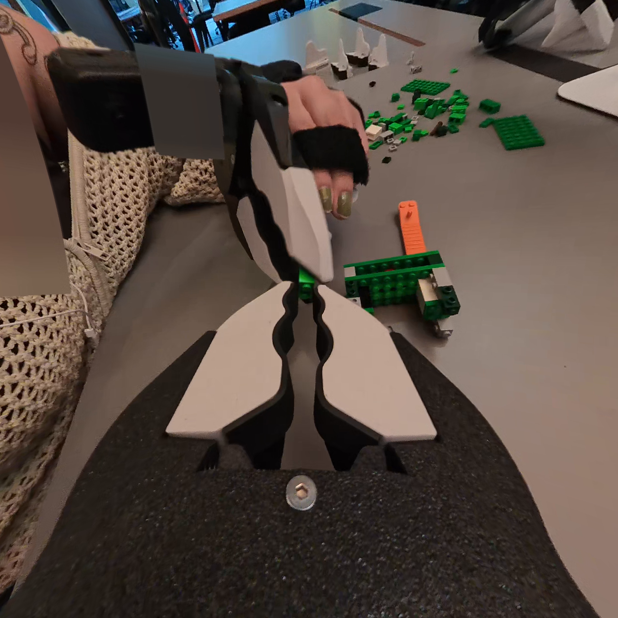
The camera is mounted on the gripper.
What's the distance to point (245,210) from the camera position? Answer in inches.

7.0 inches.

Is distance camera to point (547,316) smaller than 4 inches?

No.

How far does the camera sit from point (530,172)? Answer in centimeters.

25.4 centimeters.

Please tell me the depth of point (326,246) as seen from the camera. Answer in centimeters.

13.0 centimeters.

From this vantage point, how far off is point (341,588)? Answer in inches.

1.6 inches.

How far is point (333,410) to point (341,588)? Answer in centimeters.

3.3 centimeters.

